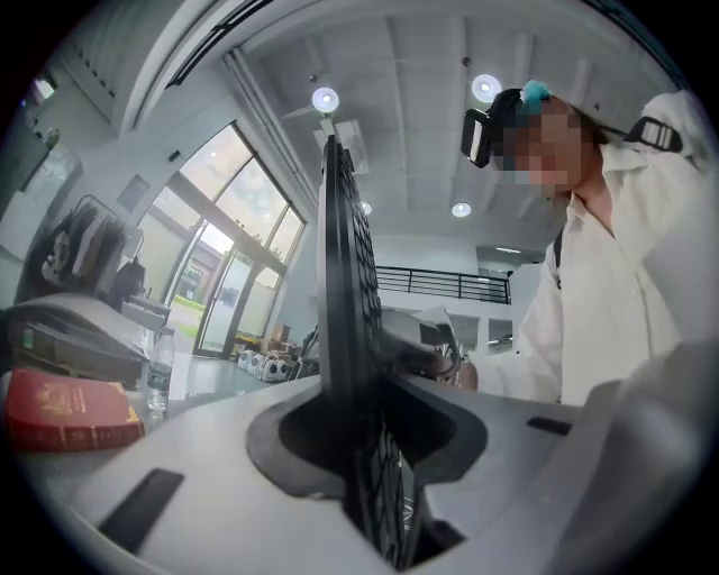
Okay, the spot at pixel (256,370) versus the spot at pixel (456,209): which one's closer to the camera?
the spot at pixel (256,370)
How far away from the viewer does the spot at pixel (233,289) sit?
approximately 3.13 m
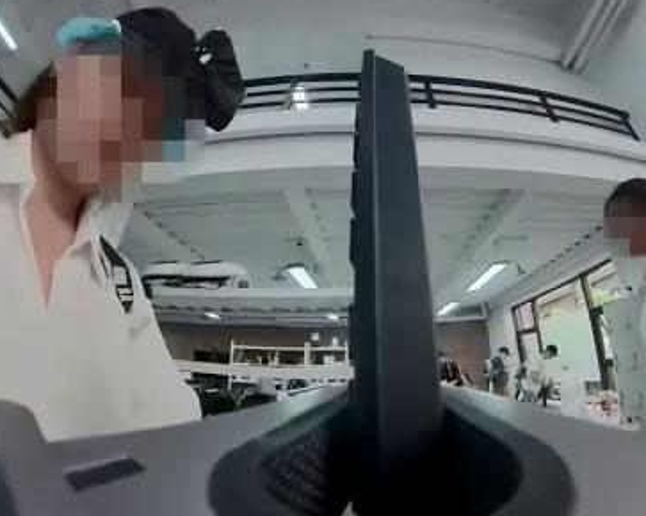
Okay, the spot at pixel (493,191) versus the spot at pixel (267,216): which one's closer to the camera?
the spot at pixel (493,191)
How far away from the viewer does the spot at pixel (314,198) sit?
approximately 2.48 m
